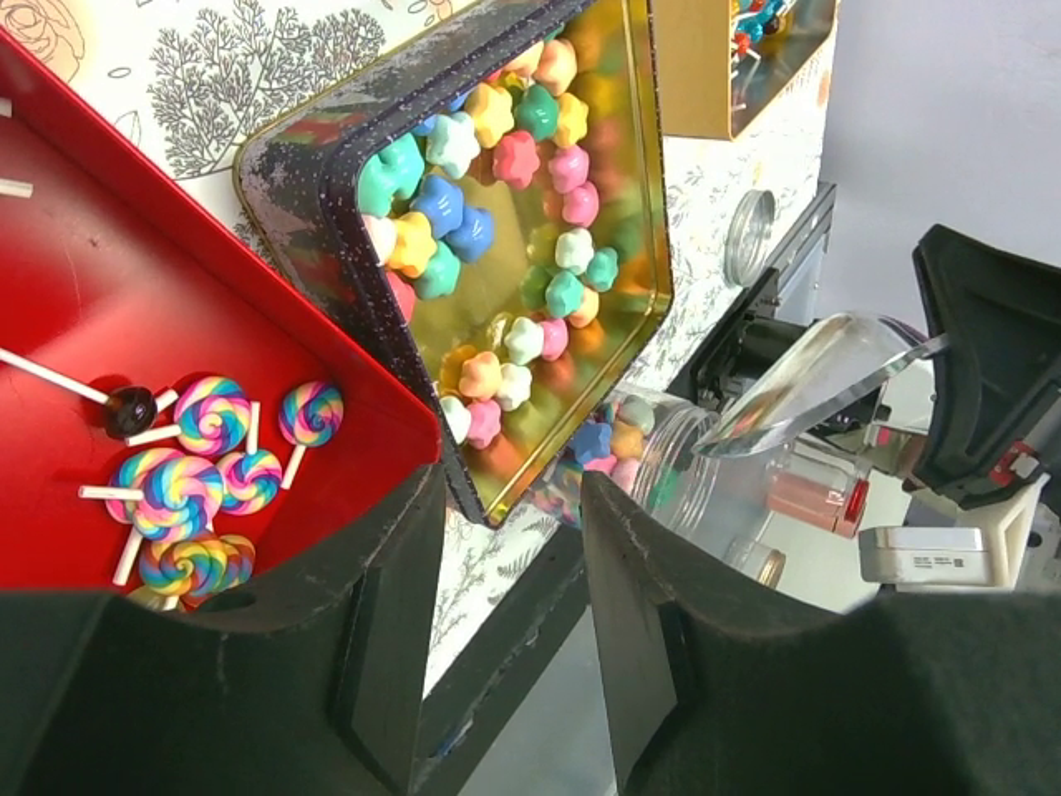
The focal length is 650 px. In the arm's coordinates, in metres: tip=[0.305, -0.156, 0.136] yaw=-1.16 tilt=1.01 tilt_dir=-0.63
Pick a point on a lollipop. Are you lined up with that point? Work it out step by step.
Lollipop: at (211, 413)
Going straight down, the gripper lands at: (225, 368)
Gap right in the picture ≈ -0.010 m
Gap up in the picture ≈ -0.011 m
Picture right, in the arm's axes = (cos(yaw), sin(yaw)) = (cos(-1.16), sin(-1.16)) = (0.399, -0.917)
Picture up, in the arm's axes = (-sin(yaw), cos(yaw)) = (0.917, 0.399)
Move = gap right · picture right + gap up · picture up = -0.010 · (0.399, -0.917) + (-0.011) · (0.917, 0.399) = (-0.014, 0.005) m
Goal = tip + move = (0.305, -0.156) + (-0.014, 0.005) = (0.291, -0.151) m
Length of the move = √((-0.014)² + 0.005²) = 0.015 m
Lined up (within 0.02 m)? 0.015 < 0.02, so yes
